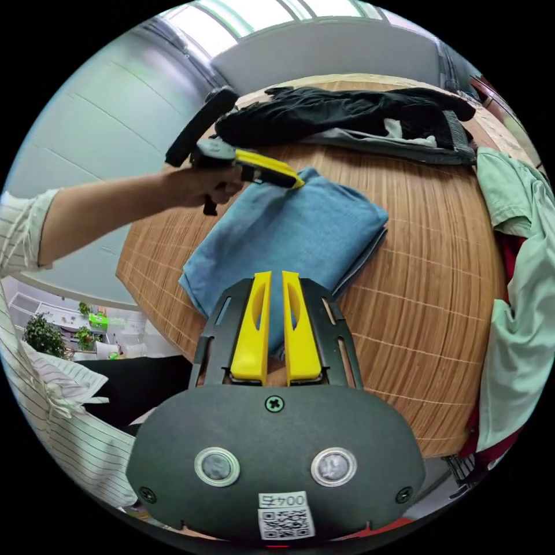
Tell me the distance from the viewpoint to the point at (x=211, y=241). Answer in m. No need to be exact. From the viewpoint of this photo, the point at (x=211, y=241) is 0.32 m away.
The point at (x=292, y=180) from the point at (x=211, y=241), distance? Answer in m. No need to be exact. The distance of the point at (x=292, y=180) from the point at (x=211, y=241) is about 0.20 m.
Need to know if the point at (x=271, y=152) is further from the camera than the point at (x=302, y=203). Yes.
What's the camera's distance to the point at (x=211, y=292)? Answer in m. No need to be exact. From where the picture was taken, the point at (x=211, y=292) is about 0.28 m away.
Say which is more distant from the camera: the point at (x=167, y=227) or the point at (x=292, y=180). Of the point at (x=167, y=227) and the point at (x=292, y=180), the camera is farther from the point at (x=167, y=227).
